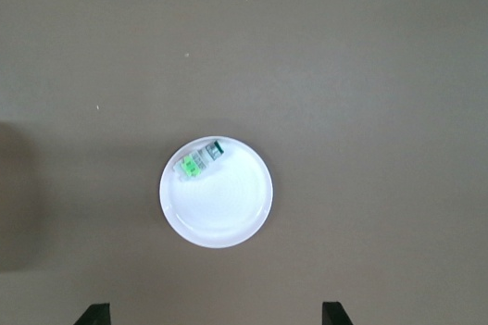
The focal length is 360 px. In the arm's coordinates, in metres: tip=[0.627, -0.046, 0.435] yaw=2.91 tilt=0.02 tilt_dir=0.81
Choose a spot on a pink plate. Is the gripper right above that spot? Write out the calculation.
Pink plate: at (219, 208)
Spot straight below the gripper: (234, 177)
Gap right in the image: about -0.025 m
Gap up in the image: about -0.053 m
Image right, in the arm's axes = (cos(yaw), sin(yaw)) = (cos(2.91), sin(2.91)) = (-0.973, 0.230)
Image up, in the arm's axes = (-sin(yaw), cos(yaw)) = (-0.230, -0.973)
Move = gap right * image right + gap up * image up = -0.025 * (-0.973, 0.230) + (-0.053) * (-0.230, -0.973) = (0.037, 0.046) m
Target = tip + move = (0.627, -0.046) + (0.037, 0.046) = (0.664, 0.000) m
Length of the move = sqrt(0.037^2 + 0.046^2) = 0.059 m
Lined up (within 0.02 m)? 0.059 >= 0.02, so no
